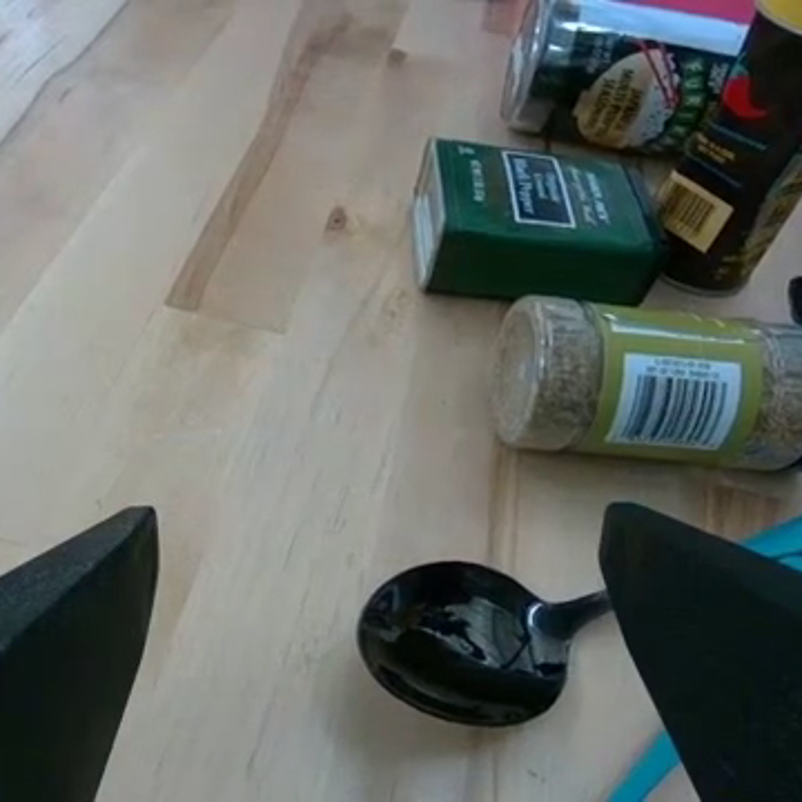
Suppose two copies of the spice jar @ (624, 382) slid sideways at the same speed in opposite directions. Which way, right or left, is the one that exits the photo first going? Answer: right
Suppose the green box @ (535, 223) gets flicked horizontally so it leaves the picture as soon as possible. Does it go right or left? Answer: right
